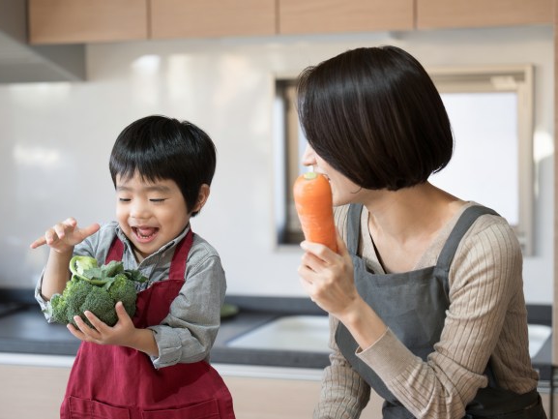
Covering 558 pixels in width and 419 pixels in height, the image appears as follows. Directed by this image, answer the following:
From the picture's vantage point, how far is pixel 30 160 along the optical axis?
3.33 meters

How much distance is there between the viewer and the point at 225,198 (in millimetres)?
3148

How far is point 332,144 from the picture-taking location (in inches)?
51.1

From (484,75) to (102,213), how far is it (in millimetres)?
1408

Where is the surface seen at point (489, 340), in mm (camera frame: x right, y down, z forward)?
(308, 191, 1310)

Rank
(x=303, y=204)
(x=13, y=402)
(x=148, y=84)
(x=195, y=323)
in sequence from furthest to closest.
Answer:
1. (x=148, y=84)
2. (x=13, y=402)
3. (x=195, y=323)
4. (x=303, y=204)

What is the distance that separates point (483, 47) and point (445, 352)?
5.81 ft

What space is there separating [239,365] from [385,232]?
1173 millimetres

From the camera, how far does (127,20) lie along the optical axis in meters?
2.81

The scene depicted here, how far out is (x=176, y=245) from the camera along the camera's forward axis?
1.55 m

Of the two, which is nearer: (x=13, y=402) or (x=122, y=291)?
(x=122, y=291)

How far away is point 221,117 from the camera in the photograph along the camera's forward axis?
3.12 metres

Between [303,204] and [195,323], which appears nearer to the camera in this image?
[303,204]

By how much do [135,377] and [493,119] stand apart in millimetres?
1780

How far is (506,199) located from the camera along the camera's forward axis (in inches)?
114

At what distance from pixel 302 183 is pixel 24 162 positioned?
2338mm

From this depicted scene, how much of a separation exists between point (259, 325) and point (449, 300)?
1577 mm

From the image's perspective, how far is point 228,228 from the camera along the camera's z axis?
124 inches

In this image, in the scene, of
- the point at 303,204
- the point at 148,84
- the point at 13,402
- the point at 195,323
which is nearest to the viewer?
the point at 303,204

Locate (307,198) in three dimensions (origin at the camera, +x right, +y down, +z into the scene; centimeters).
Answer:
(4, -1, 120)

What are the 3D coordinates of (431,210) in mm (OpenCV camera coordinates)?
(242, 2, 1422)

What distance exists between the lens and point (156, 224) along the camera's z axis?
1.49 meters

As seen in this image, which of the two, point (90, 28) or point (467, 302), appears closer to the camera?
point (467, 302)
